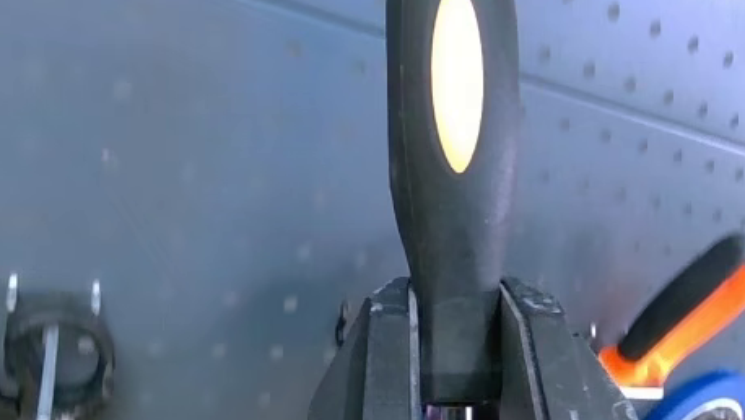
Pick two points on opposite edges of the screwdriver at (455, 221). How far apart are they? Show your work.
Physical size ≈ 2.1 cm
Endpoints: (397, 223), (509, 220)
Size in pixels = √((509 - 397)² + (223 - 220)²) = 112 px
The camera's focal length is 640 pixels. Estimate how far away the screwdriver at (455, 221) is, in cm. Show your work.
Depth = focal length × physical size / size in pixels = 640 × 2.1 / 112 = 12.0 cm
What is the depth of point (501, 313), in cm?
11.9
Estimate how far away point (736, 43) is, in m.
0.29
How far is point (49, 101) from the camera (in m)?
0.20
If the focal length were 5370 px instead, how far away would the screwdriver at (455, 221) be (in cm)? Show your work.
Depth = focal length × physical size / size in pixels = 5370 × 2.1 / 112 = 100.7 cm
